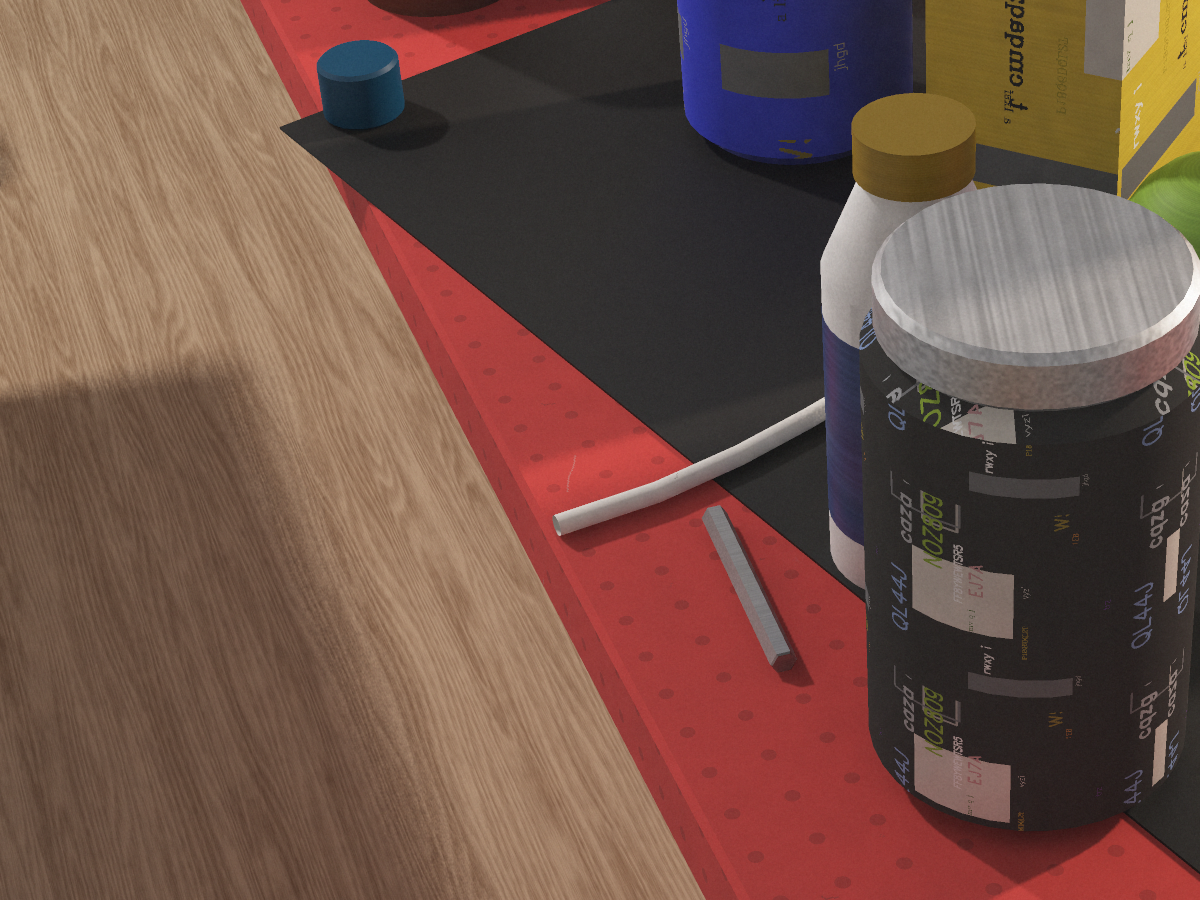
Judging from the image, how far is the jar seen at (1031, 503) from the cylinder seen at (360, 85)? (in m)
0.413m.
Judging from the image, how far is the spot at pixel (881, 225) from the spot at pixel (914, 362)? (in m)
0.089m.
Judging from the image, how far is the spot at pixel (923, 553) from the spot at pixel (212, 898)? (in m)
1.163m.
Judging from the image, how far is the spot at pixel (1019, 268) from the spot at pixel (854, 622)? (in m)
0.153m.
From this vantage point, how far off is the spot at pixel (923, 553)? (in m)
0.597m.
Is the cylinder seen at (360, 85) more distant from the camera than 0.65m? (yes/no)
Yes.
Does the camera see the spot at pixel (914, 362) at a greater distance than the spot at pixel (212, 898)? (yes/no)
No.
